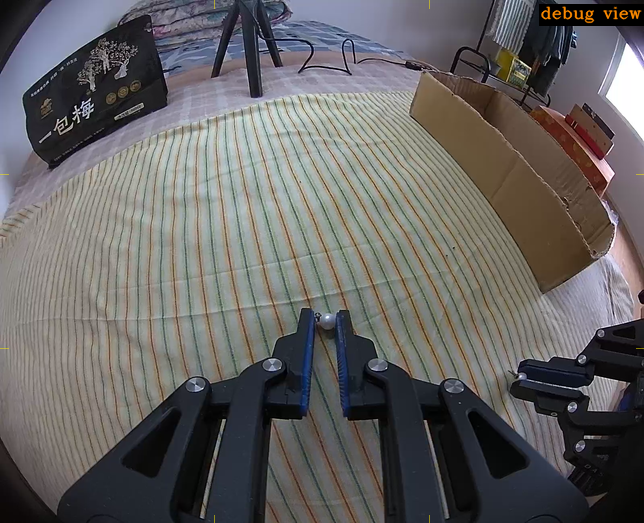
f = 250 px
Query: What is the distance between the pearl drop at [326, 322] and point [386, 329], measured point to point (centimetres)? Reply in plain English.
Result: About 3.3 centimetres apart.
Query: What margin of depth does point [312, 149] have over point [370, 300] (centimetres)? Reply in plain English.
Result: Close to 6.3 centimetres.
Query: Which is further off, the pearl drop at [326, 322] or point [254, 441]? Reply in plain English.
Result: The pearl drop at [326, 322], I'd say.
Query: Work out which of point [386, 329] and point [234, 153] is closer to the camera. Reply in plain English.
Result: Looks like point [386, 329].
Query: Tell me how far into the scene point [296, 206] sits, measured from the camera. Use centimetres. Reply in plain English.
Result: That's 16.1 centimetres.
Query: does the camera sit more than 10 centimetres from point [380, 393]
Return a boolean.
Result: false
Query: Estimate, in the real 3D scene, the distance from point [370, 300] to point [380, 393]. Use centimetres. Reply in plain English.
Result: Approximately 6.8 centimetres.
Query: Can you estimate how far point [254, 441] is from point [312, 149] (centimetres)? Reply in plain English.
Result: Around 20.1 centimetres, point to point.
